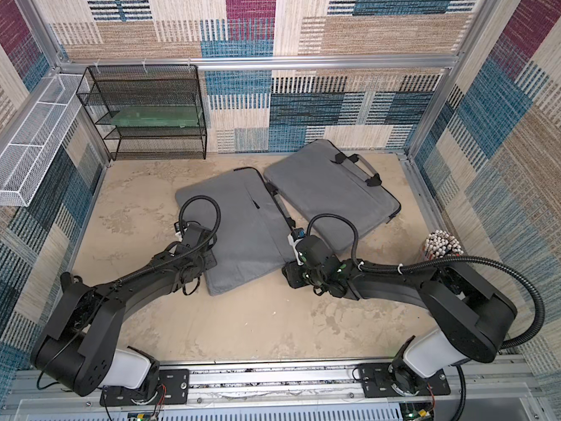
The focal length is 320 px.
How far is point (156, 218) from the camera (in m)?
1.058
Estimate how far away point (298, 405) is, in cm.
73.3
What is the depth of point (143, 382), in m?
0.635
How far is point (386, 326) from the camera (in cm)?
83.9
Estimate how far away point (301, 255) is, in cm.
74.0
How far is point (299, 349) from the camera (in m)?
0.805
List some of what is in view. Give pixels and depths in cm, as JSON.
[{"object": "grey zippered laptop sleeve", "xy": [254, 239], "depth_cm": 96.2}]
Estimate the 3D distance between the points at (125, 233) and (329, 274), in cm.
65.3
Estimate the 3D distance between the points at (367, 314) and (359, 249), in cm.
19.8
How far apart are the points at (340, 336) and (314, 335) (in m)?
0.067
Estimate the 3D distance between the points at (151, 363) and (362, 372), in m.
0.490
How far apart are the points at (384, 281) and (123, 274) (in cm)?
45.4
